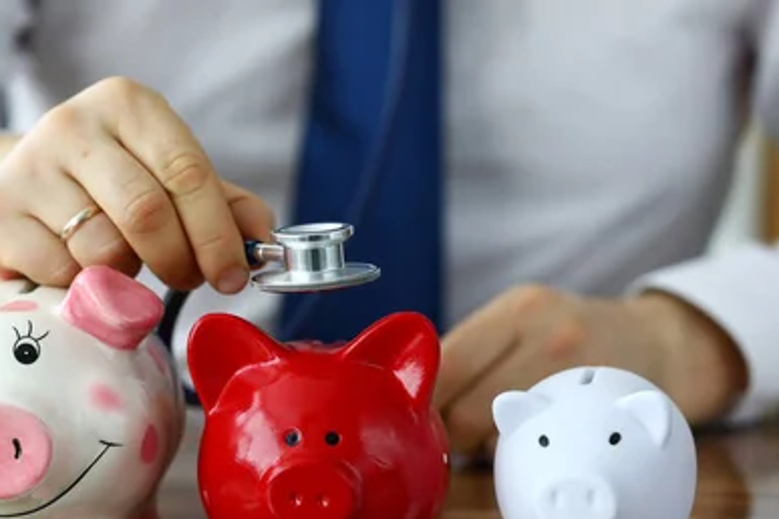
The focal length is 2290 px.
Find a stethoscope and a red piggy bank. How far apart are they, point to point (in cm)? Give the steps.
Stethoscope: pixel (292, 276), depth ≈ 81.4 cm
Red piggy bank: pixel (321, 451), depth ≈ 79.4 cm
Gap in the image plane ≈ 6.3 cm
Depth gap = 81.4 - 79.4 = 2.0 cm
Straight-line distance = √(gap in the image plane² + depth gap²) = √(6.3² + 2.0²) = 6.6 cm
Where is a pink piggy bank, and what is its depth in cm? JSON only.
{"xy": [25, 413], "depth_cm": 79.7}
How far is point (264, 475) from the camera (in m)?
0.80
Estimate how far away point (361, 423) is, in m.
0.80
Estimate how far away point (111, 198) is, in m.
0.85
